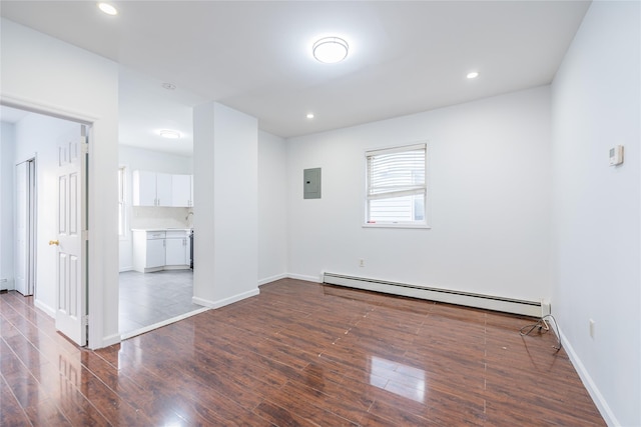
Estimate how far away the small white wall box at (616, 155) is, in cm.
155.4
